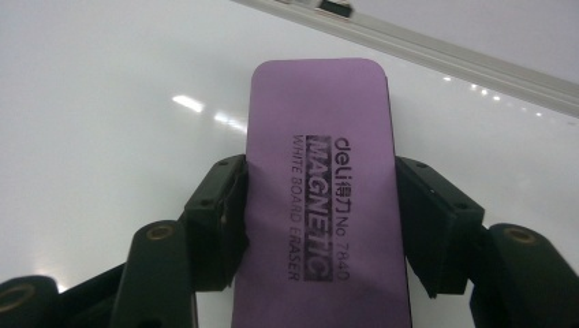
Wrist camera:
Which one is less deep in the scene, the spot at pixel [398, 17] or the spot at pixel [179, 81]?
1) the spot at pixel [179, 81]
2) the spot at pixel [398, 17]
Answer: 1
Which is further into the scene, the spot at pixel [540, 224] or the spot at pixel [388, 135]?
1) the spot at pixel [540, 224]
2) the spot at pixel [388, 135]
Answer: 1
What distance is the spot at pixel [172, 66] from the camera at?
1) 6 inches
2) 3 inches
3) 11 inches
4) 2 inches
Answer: 1
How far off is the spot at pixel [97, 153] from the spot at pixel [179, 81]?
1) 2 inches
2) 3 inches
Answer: 1
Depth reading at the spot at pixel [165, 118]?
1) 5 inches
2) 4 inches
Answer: 1
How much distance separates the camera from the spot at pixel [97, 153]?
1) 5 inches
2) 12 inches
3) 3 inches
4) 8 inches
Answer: 1
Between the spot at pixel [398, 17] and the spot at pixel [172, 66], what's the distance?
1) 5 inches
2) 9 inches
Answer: 1
